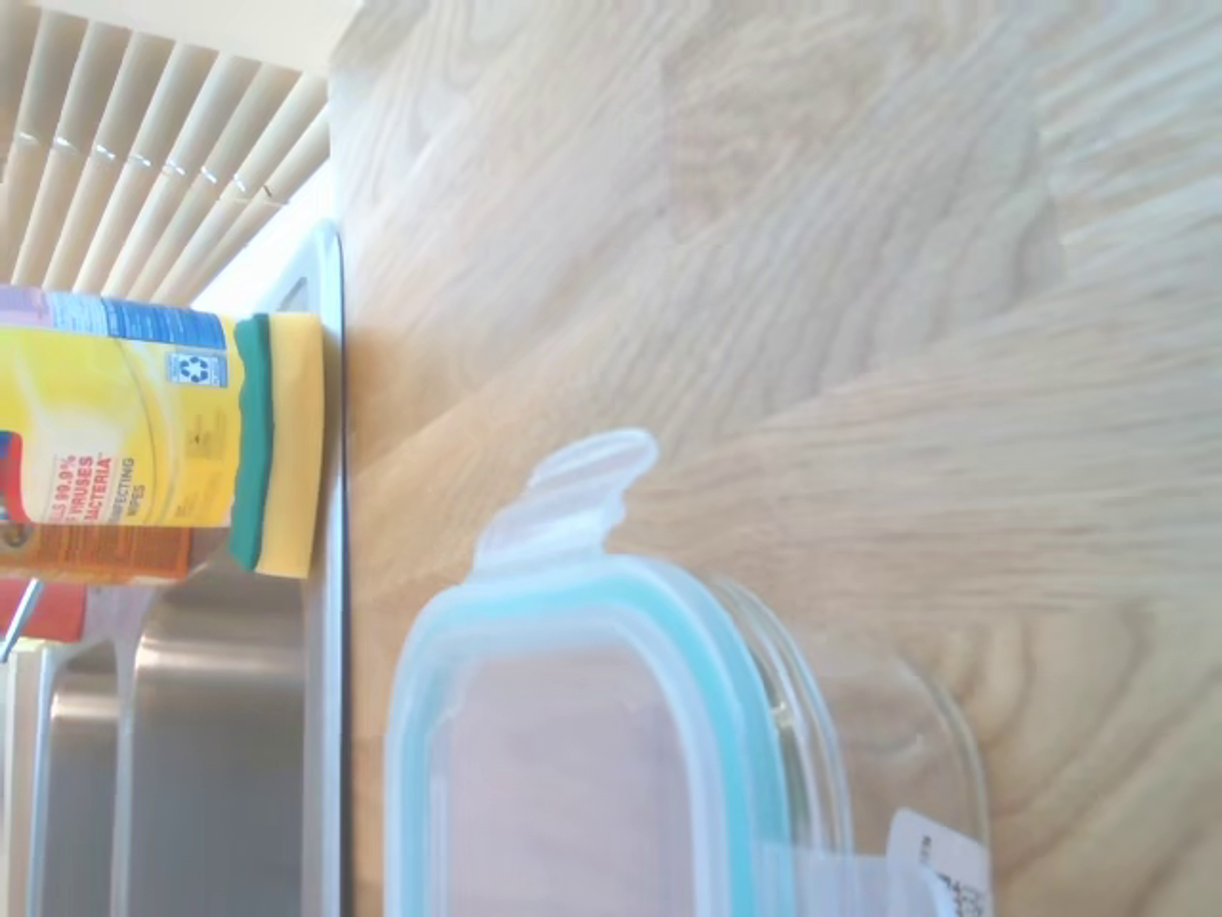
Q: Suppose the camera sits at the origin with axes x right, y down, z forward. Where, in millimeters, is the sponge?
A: (-135, -25, 448)
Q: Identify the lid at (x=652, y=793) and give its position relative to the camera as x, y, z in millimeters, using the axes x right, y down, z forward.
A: (6, 76, 267)
